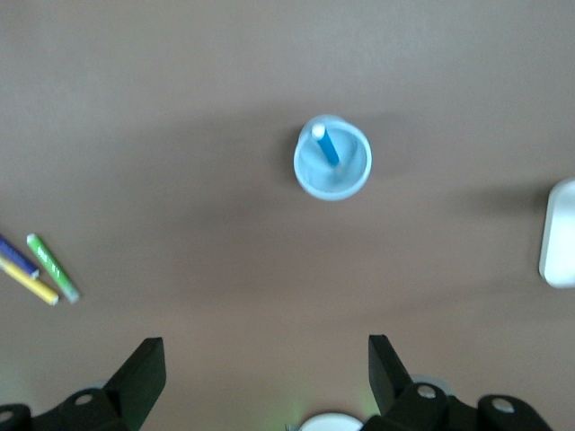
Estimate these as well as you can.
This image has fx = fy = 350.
Input: Tell me how far into the scene the blue cup located at <347, 172> sits, measured from the camera. Roughly is fine. Say it as you would aloud.
Output: four hundred sixty-seven millimetres
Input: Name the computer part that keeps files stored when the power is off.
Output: The storage drive.
Input: State the lateral offset of the blue cup located at <347, 172> with respect to the gripper tips. Roughly is fine. Say it as you would aloud.
Output: right by ninety-one millimetres
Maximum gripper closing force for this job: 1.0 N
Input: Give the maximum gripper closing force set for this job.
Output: 1.0 N
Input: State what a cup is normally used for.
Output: Holding drinks.
Input: The blue cup located at <347, 172>: how far above or below the gripper axis, as the wrist camera sees it? Roughly is fine. Say it as you would aloud.
Output: up by eighty-three millimetres
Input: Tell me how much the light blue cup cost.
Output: Can't tell from the photo.
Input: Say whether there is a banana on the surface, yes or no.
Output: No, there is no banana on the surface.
